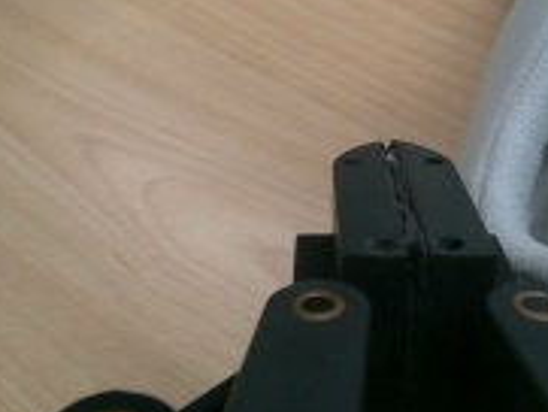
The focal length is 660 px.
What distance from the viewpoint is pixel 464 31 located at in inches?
9.13

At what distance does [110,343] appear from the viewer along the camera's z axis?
183mm

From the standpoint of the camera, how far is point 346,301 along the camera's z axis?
0.239 feet

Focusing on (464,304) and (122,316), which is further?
(122,316)

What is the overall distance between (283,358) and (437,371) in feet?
0.079

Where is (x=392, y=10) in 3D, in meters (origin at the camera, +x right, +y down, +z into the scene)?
(0.044, -0.073, 0.239)

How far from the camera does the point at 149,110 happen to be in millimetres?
222

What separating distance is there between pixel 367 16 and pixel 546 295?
186 mm

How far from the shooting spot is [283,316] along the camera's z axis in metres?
0.071

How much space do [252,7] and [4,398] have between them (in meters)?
0.152

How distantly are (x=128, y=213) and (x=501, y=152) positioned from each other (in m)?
0.126

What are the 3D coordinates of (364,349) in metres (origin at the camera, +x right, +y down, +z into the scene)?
(0.009, 0.014, 0.065)

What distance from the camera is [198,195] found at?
0.204 metres

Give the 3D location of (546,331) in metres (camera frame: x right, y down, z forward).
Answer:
(0.028, 0.013, 0.065)

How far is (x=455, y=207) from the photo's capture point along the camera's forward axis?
0.087 m

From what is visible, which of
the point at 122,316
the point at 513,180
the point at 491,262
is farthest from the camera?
the point at 122,316

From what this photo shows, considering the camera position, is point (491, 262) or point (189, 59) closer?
point (491, 262)

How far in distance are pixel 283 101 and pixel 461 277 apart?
0.497 ft

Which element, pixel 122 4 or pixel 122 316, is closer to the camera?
pixel 122 316

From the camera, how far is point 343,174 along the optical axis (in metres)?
0.100

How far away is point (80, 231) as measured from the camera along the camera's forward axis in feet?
0.658

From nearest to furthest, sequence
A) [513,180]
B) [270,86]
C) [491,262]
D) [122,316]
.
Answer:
[491,262]
[513,180]
[122,316]
[270,86]
